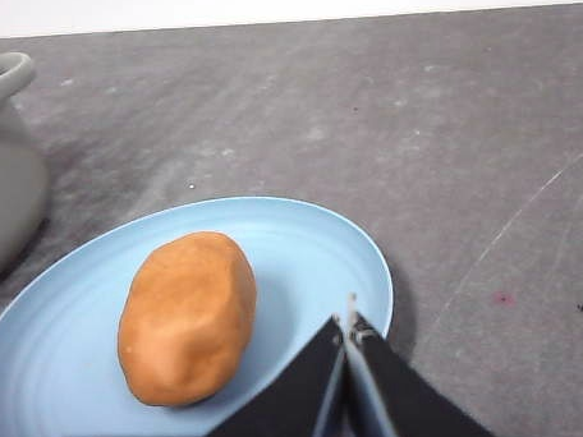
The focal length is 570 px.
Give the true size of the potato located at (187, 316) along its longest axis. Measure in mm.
Approx. 81 millimetres
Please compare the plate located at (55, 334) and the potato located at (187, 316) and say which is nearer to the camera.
The potato
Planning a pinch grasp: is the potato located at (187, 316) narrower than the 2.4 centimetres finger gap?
No
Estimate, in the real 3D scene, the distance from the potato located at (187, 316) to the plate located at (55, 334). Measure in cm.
Approx. 11 centimetres
